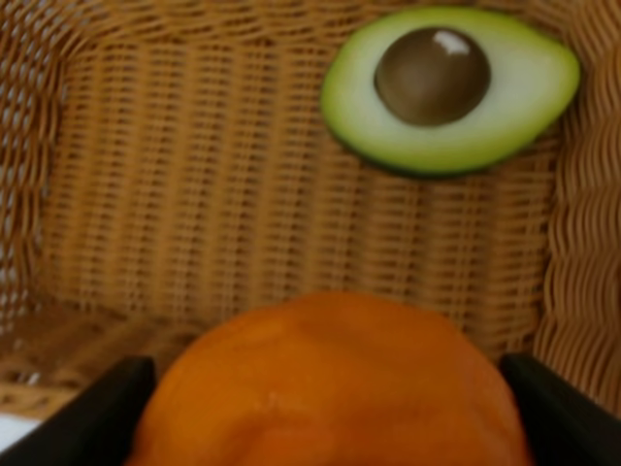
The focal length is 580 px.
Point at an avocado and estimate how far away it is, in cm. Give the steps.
Position in the image: (437, 91)
Edges: (321, 91), (575, 91)
Span in the image = 575 − 321 = 254 px
True span ≈ 8.9 cm
Distance = focal length × true span ÷ span in the image = 580 × 8.9 ÷ 254 = 20.3 cm
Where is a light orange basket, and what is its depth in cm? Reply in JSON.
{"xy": [181, 193], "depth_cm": 27.3}
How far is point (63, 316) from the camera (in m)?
0.269
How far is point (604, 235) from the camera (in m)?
0.195
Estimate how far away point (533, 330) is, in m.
0.224
